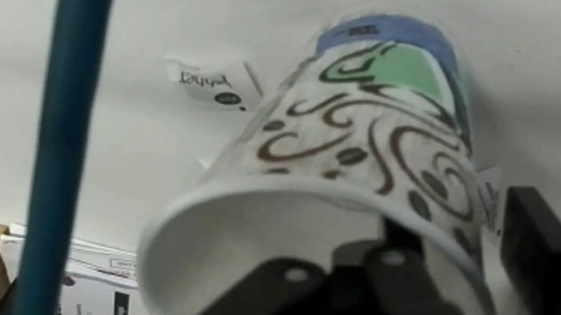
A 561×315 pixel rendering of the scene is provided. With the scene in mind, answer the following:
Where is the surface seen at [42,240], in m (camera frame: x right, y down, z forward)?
(-0.044, 0.016, 0.127)

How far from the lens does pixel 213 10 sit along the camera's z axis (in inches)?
9.68

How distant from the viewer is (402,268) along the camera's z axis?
123 mm

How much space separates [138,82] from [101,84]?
0.018 meters

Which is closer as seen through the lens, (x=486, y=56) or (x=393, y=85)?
(x=393, y=85)

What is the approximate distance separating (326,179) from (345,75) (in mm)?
48

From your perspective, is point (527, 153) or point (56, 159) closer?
point (56, 159)

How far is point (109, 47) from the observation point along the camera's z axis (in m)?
0.271

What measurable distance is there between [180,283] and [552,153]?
0.488 feet

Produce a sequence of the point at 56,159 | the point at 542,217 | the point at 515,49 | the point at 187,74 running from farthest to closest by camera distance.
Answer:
the point at 187,74
the point at 515,49
the point at 542,217
the point at 56,159

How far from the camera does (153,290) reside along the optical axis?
6.70 inches

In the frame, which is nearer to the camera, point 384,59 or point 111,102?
point 384,59

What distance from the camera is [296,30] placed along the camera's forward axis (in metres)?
0.241

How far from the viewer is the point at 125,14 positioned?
0.259 m

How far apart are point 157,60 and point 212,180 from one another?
136 mm

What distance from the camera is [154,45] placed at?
0.263 metres

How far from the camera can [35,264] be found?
0.129m

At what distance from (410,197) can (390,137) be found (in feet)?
0.063

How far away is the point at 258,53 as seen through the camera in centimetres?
25.2

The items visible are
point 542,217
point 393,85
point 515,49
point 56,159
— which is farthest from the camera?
point 515,49

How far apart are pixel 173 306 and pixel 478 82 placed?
13.2 centimetres

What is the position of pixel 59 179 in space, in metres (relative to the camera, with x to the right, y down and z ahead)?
(-0.039, 0.004, 0.121)

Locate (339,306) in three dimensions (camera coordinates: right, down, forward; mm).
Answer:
(11, 27, 120)
